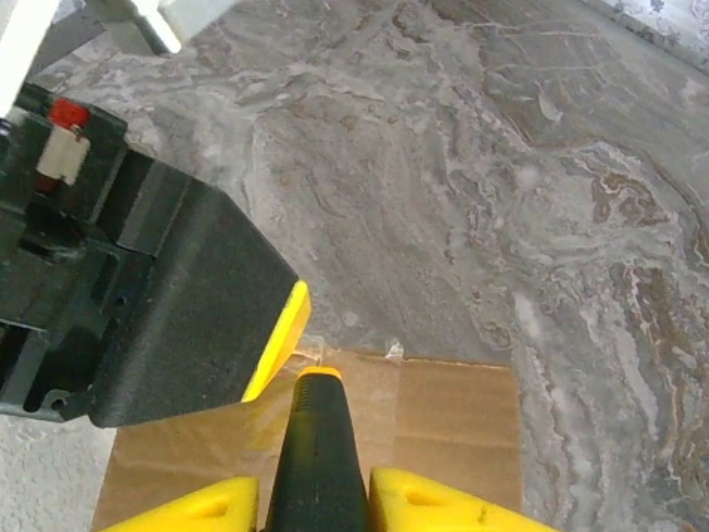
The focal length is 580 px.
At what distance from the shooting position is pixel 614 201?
0.43 meters

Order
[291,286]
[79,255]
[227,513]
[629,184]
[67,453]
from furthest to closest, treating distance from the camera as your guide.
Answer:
1. [629,184]
2. [67,453]
3. [291,286]
4. [79,255]
5. [227,513]

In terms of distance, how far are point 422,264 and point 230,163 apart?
16.7 cm

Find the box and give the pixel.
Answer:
[441,416]

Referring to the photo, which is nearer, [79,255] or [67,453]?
[79,255]

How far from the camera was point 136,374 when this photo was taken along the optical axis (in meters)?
0.12

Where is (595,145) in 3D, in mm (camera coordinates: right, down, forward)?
(180, -90, 453)

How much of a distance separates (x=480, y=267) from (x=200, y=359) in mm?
295

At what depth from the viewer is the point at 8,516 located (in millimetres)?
323

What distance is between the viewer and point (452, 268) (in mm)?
403

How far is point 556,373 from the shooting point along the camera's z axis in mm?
369

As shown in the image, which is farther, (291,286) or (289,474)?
(291,286)

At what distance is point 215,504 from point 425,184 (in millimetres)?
375

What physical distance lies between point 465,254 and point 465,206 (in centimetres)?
3.9

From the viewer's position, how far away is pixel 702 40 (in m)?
0.49

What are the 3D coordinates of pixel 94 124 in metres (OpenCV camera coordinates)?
(-0.054, -0.029, 0.118)

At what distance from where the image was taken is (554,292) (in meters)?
0.40

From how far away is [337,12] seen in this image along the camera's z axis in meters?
0.52
